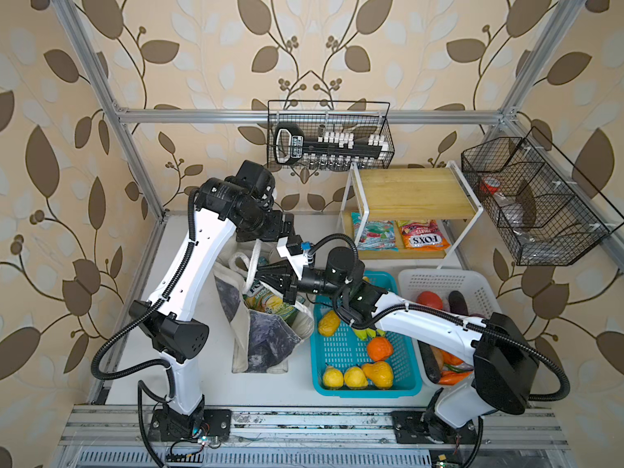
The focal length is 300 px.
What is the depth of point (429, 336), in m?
0.51
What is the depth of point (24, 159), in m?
0.64
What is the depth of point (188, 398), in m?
0.63
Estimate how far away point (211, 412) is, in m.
0.77
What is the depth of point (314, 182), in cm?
114.0
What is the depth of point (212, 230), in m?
0.49
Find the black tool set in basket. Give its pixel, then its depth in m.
(331, 151), 0.852 m
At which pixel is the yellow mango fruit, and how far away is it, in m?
(327, 326), 0.872 m
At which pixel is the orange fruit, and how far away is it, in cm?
(380, 349), 82.1 cm
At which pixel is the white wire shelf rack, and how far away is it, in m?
(391, 210), 0.776 m
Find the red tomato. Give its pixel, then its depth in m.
(429, 297), 0.936 m
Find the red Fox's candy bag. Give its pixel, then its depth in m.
(417, 234), 0.914 m
